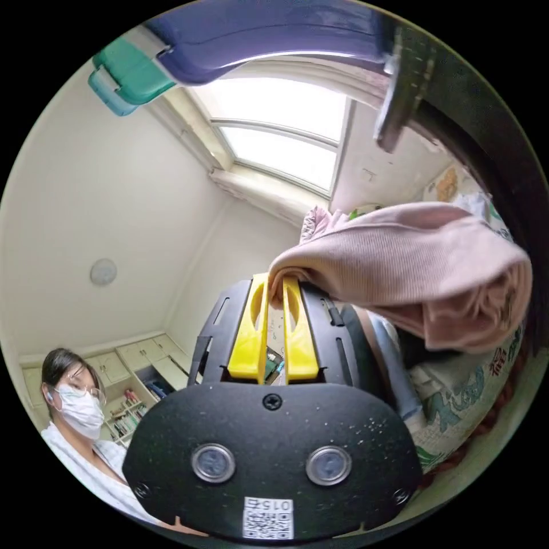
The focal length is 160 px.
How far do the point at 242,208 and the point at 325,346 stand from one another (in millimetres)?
3096

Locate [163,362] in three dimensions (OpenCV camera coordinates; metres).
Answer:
(-2.078, 1.557, 2.360)

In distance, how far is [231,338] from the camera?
7.1 centimetres

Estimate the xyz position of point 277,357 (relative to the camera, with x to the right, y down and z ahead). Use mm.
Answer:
(28, 1229, 2348)

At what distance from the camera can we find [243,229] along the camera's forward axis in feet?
9.126

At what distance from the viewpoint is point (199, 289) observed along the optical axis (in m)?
2.892

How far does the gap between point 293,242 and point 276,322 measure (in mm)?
1296

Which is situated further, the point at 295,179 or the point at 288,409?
the point at 295,179

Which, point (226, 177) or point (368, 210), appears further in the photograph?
point (226, 177)

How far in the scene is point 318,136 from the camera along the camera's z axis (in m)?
0.987

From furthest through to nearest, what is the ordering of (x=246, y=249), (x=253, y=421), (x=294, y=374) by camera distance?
(x=246, y=249) > (x=294, y=374) > (x=253, y=421)

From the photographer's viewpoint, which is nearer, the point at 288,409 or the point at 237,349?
the point at 288,409

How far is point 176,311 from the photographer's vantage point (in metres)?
2.976

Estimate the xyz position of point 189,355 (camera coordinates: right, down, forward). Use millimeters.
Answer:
(-1792, 1593, 2869)

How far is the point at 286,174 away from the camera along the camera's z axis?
1.794 m

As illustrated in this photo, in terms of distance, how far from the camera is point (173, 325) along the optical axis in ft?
9.811

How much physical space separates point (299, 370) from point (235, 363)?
2.7 cm

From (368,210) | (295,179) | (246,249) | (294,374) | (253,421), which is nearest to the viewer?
(253,421)

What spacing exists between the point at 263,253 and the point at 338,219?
1.693 metres

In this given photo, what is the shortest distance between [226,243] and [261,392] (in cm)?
299.4

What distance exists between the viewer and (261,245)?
2712mm

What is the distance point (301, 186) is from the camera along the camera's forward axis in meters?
1.824
